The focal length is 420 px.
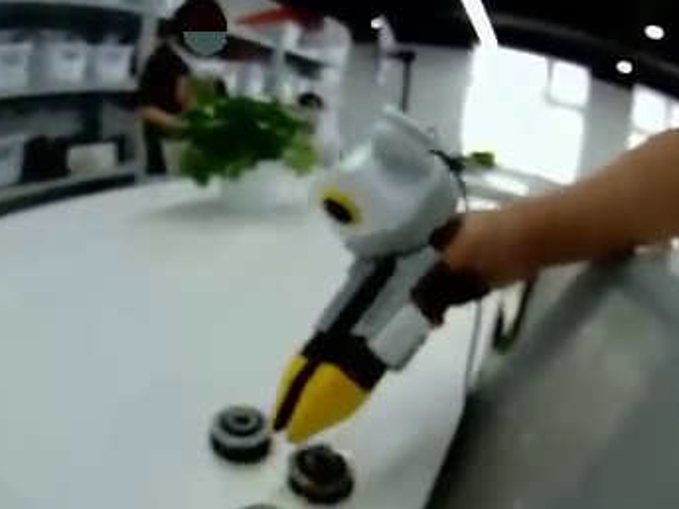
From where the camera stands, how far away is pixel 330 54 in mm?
4057

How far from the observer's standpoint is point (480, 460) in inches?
10.66

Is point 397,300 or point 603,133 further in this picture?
point 603,133

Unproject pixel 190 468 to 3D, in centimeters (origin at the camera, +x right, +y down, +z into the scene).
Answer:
(-9.5, 13.6, 23.2)

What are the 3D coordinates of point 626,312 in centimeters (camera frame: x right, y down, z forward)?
(20.0, 2.7, 24.1)

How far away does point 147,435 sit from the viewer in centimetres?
25.5

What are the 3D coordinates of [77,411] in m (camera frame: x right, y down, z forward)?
(-0.203, 0.114, 0.263)

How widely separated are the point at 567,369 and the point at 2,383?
46.7 cm

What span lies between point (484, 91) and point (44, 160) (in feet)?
14.612

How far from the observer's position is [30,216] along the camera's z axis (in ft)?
2.926

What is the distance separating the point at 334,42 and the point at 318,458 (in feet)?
14.911

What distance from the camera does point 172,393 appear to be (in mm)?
305

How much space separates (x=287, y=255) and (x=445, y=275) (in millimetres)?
466

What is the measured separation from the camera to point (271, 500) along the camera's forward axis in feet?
0.719

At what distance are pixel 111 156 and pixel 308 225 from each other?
210.7 centimetres

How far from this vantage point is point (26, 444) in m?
0.216

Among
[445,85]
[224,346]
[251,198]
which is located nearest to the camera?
[224,346]

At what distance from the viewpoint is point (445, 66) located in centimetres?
466.3

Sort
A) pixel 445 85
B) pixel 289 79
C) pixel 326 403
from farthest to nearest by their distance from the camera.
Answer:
pixel 445 85, pixel 289 79, pixel 326 403

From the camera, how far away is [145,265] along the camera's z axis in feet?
1.906

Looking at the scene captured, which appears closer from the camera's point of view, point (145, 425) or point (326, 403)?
point (326, 403)

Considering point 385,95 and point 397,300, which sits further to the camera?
point 385,95

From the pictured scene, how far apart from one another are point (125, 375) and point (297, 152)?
0.701 m
